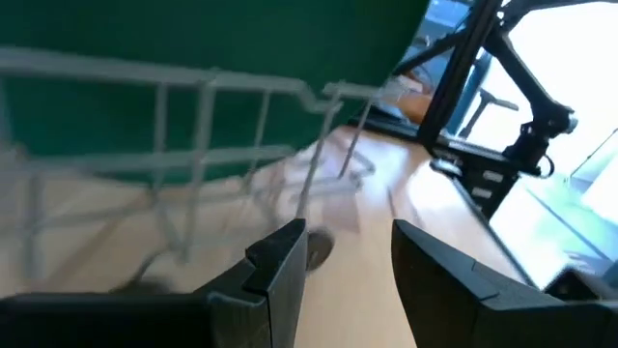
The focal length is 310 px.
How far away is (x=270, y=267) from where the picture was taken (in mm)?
68

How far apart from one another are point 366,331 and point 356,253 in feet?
0.262

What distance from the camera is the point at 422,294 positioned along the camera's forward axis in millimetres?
76

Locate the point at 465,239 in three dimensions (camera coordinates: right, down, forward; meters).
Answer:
(0.185, 0.075, 0.373)

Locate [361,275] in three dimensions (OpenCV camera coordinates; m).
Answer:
(0.044, 0.086, 0.275)

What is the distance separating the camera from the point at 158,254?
23.1 centimetres

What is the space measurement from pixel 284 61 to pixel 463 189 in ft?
1.319

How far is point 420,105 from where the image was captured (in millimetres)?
646

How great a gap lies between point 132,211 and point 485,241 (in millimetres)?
387

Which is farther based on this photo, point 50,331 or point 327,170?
point 327,170

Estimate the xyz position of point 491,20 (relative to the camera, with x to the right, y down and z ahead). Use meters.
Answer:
(0.297, -0.258, 0.511)

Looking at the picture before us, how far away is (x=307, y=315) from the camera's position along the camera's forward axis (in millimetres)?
225

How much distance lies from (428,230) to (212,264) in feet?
0.815

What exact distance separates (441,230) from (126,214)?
334 mm

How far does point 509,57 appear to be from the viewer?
0.532 meters

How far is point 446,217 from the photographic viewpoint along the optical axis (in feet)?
1.329

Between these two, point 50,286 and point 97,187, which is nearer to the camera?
point 50,286

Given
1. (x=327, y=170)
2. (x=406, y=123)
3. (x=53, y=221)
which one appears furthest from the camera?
(x=406, y=123)

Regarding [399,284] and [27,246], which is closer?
[399,284]

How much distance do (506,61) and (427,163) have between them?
8.74 inches

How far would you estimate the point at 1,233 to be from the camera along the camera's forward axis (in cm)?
21.3

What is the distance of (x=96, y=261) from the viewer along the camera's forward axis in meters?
0.214

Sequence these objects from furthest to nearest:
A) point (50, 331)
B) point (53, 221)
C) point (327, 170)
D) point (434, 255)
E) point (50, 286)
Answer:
point (327, 170)
point (53, 221)
point (50, 286)
point (434, 255)
point (50, 331)
